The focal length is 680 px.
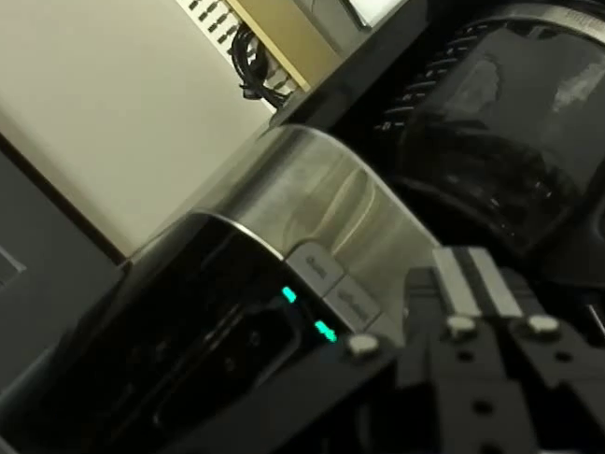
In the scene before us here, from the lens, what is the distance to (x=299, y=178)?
0.220 m

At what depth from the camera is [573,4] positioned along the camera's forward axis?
32.3 centimetres

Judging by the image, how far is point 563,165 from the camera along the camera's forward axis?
0.286m

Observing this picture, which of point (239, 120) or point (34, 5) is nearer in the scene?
point (34, 5)

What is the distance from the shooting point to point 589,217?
0.265m

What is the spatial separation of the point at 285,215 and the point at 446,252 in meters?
0.062

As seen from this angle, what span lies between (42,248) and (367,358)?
477 mm

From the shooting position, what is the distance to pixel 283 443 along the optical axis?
0.095m

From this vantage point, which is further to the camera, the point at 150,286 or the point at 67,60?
the point at 67,60

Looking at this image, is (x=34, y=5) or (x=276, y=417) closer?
(x=276, y=417)

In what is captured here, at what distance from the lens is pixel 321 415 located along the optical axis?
101 millimetres

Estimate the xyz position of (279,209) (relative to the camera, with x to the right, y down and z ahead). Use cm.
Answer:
(-0.7, -0.5, 21.2)

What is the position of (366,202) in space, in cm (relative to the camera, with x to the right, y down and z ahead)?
(2.1, -0.8, 21.8)

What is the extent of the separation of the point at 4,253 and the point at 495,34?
15.61 inches

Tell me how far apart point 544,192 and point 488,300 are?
152 millimetres

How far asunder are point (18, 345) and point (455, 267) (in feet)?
1.517

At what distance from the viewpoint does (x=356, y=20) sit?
521mm

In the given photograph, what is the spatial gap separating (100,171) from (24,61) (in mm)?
102

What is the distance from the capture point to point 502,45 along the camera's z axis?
1.058 ft

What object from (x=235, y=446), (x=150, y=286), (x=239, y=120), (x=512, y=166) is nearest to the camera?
(x=235, y=446)

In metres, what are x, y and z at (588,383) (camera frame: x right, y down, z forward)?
(0.044, 0.024, 0.104)

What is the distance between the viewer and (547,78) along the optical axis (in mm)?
306

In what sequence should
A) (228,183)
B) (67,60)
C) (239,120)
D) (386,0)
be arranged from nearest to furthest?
(228,183) < (386,0) < (67,60) < (239,120)
